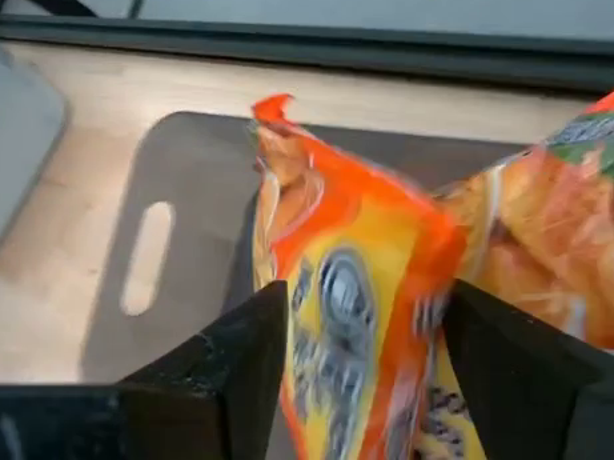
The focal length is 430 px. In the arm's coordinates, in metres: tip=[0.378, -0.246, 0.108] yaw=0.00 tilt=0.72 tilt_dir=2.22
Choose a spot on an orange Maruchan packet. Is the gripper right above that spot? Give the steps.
Orange Maruchan packet: pixel (352, 300)
Going straight down, the gripper lands at: (362, 296)
Gap right in the image: about 0.001 m
Gap up in the image: about -0.001 m
Image right, in the arm's axes = (cos(yaw), sin(yaw)) = (cos(0.00), sin(0.00)) = (1.000, 0.000)
Image up, in the arm's axes = (-sin(yaw), cos(yaw)) = (0.000, 1.000)
Move = gap right * image right + gap up * image up = 0.001 * (1.000, 0.000) + (-0.001) * (0.000, 1.000) = (0.001, -0.001) m
Goal = tip + move = (0.378, -0.246) + (0.001, -0.001) = (0.379, -0.247) m
Distance to move = sqrt(0.001^2 + (-0.001)^2) = 0.001 m
Lined up (within 0.02 m)? 0.001 < 0.02, so yes
